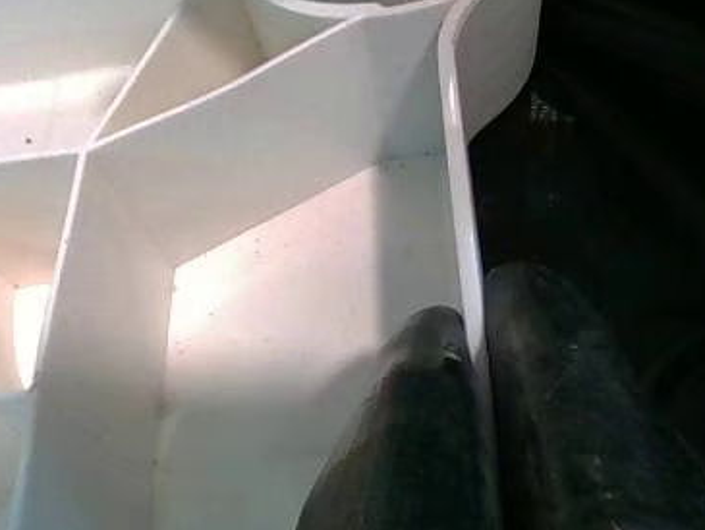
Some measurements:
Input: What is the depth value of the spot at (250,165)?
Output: ~14.1 centimetres
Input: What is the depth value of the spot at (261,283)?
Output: ~14.4 centimetres
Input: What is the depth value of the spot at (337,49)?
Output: ~12.4 centimetres
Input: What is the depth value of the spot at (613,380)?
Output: ~6.7 centimetres
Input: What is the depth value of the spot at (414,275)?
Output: ~14.0 centimetres
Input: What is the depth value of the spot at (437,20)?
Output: ~12.3 centimetres
